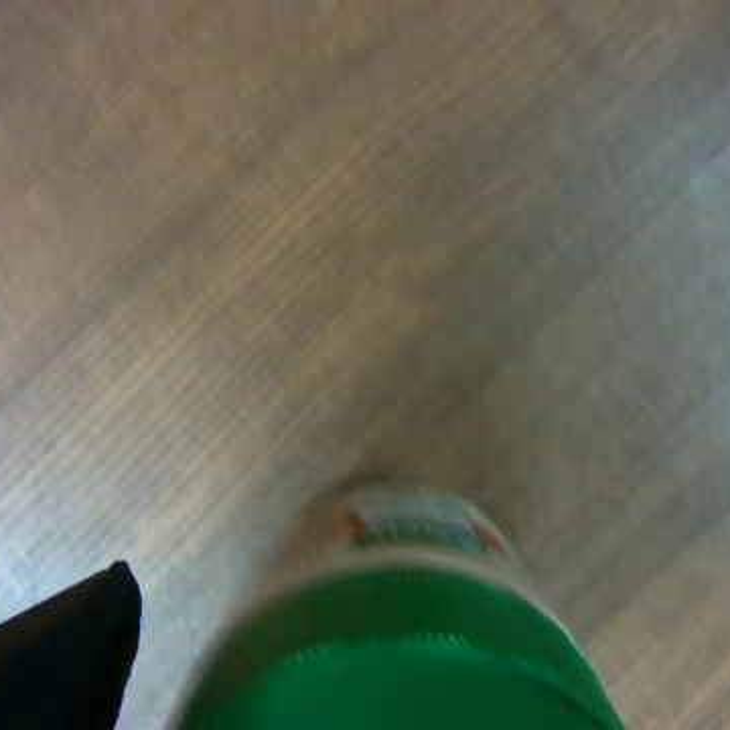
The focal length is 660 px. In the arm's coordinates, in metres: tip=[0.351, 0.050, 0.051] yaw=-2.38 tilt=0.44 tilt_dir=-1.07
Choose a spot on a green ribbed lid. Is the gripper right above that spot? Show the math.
Green ribbed lid: at (396, 647)
Where the gripper would land: (454, 604)
Offset right in the picture ≈ -0.009 m
Offset up in the picture ≈ 0.002 m
Picture right, in the arm's axes = (cos(yaw), sin(yaw)) = (cos(-2.38), sin(-2.38)) = (-0.724, -0.690)
Picture up, in the arm's axes = (-sin(yaw), cos(yaw)) = (0.690, -0.724)
Move = offset right · picture right + offset up · picture up = -0.009 · (-0.724, -0.690) + 0.002 · (0.690, -0.724) = (0.008, 0.005) m
Goal = tip + move = (0.351, 0.050) + (0.008, 0.005) = (0.359, 0.055) m
Distance to move = √(0.008² + 0.005²) = 0.009 m
Lined up (within 0.02 m)? 0.009 < 0.02, so yes
